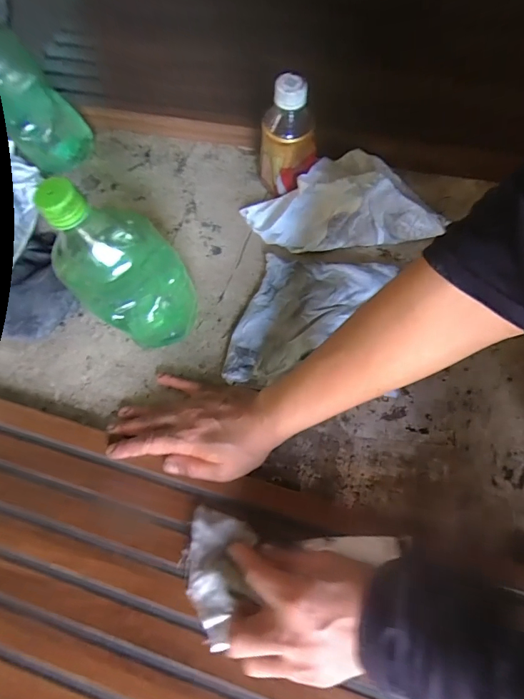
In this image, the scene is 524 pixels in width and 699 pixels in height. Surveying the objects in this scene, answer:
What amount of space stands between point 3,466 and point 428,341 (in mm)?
392

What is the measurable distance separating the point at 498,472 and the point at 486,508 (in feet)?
0.117

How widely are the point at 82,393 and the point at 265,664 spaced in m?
0.294

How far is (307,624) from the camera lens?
10.40 inches

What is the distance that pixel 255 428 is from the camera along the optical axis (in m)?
0.345

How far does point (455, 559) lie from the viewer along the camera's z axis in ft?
1.118

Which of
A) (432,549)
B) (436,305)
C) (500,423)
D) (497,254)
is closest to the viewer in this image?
(497,254)

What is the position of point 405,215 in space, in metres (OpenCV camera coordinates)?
(0.163, -0.152, 0.453)

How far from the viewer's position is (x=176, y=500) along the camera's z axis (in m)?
0.360

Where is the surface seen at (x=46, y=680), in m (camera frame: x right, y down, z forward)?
(-0.170, 0.260, 0.315)

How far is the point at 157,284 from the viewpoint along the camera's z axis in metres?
0.369

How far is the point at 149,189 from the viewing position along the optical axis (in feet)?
1.717

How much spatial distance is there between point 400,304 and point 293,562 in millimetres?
208

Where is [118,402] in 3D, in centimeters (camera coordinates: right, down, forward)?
(-14.9, 5.5, 41.4)

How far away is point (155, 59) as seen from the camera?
1.912 feet

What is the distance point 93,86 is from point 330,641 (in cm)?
74.1

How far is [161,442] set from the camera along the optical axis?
35.6cm

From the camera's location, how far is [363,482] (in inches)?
14.71

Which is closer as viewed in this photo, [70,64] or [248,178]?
[248,178]

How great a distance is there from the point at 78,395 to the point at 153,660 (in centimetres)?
24.7

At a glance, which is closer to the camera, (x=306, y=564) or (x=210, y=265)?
(x=306, y=564)

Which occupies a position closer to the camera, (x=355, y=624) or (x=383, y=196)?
(x=355, y=624)

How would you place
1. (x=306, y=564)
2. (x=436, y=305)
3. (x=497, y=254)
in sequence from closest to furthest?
1. (x=497, y=254)
2. (x=436, y=305)
3. (x=306, y=564)
